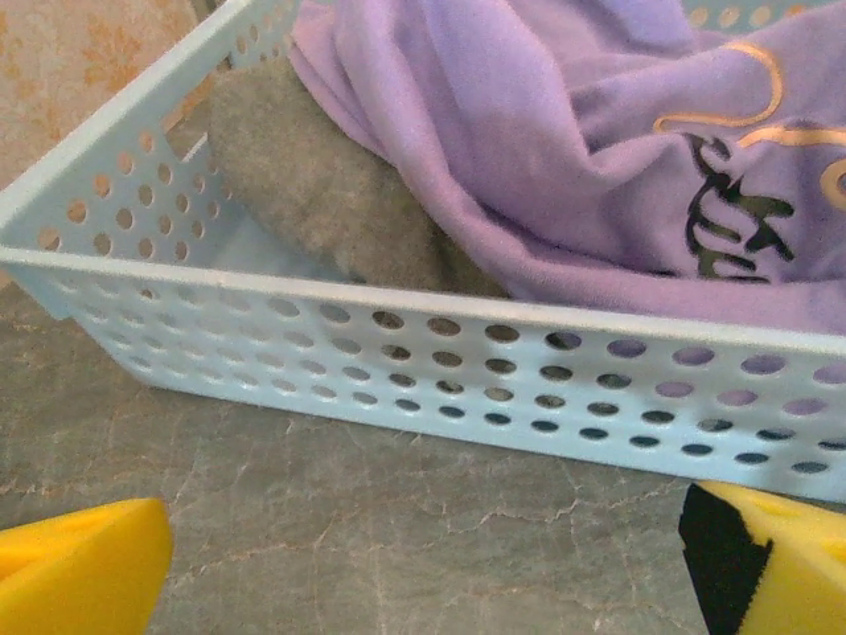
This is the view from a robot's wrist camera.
**Question:** If arms enter from the left and right edges of the photo and the nearer arm always does the grasp, should the right arm take the light blue perforated basket at pixel column 189, row 300?
**Answer:** No.

**Question:** Measuring sideways from the light blue perforated basket at pixel column 189, row 300, which edge of the frame, right or left, could a ruler reach in the shortest distance?
**Answer:** Left.

